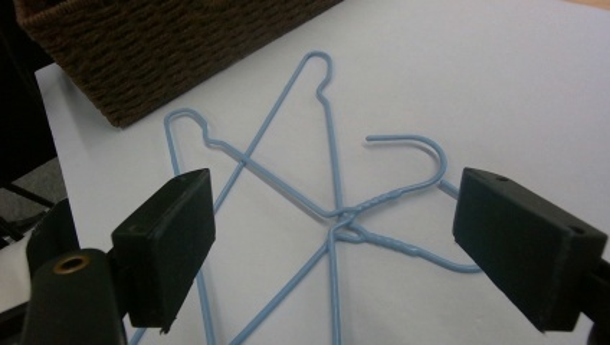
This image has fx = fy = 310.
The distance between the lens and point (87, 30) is 27.3 centimetres.
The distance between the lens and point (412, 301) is 18.0 centimetres.
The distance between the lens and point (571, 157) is 21.2 centimetres.
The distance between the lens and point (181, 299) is 7.6 centimetres.
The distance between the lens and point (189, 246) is 8.0 centimetres.
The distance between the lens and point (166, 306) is 6.8 centimetres.
